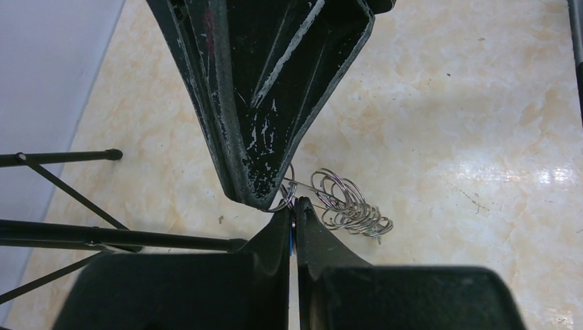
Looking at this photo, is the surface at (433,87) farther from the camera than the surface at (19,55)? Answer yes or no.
No
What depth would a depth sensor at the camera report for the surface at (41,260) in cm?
46.1 centimetres
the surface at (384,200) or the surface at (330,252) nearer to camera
The surface at (330,252)
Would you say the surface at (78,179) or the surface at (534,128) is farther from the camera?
The surface at (78,179)
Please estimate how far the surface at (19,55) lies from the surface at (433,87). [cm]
61.5 centimetres
